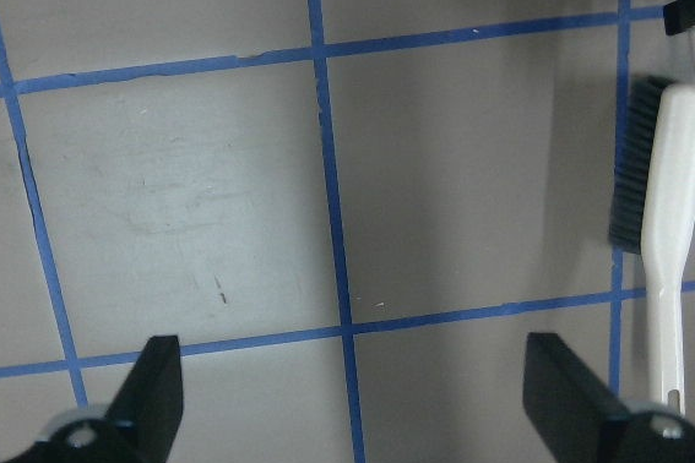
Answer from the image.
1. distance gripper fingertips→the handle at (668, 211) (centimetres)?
37.3 cm
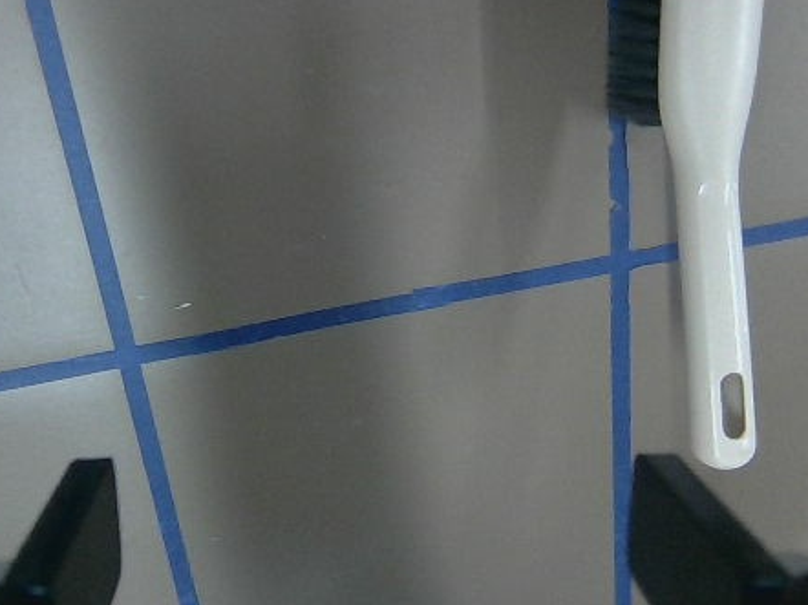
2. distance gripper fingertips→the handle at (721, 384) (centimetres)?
24.7 cm
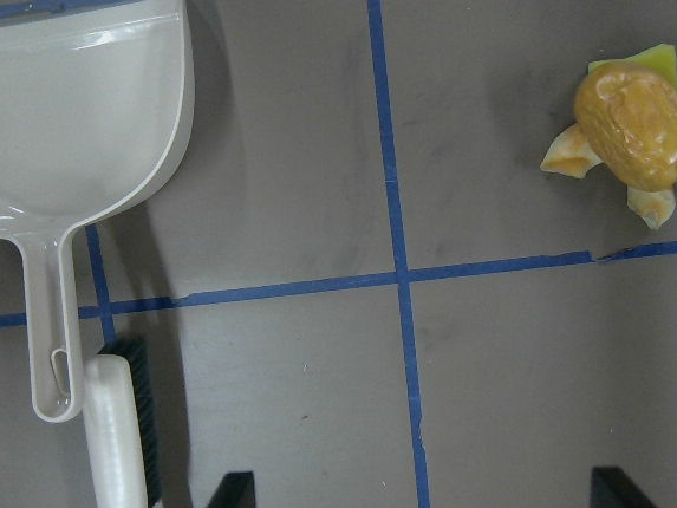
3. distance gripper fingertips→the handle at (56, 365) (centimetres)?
31.0 cm
